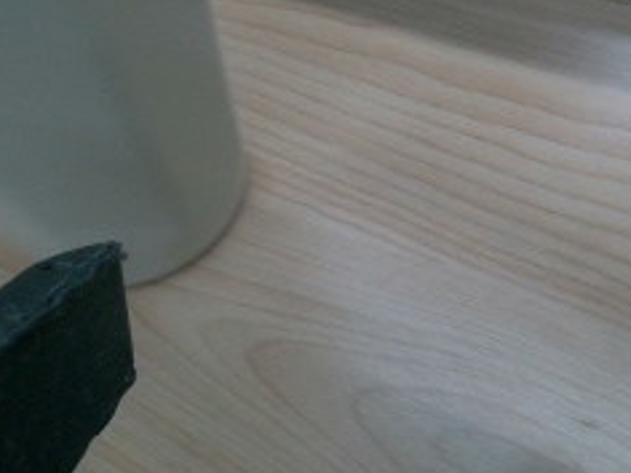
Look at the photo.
<question>Where along the depth axis is the cup wall at [22, 76], counting from the camera? Reply in plain English.</question>
<answer>Estimated at 10.6 cm.</answer>
<question>Quick one: depth of the spot at pixel [447, 73]? Reply in plain English.</question>
<answer>It's 19.8 cm away.</answer>
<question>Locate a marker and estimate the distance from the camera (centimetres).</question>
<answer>I don't see a marker.</answer>
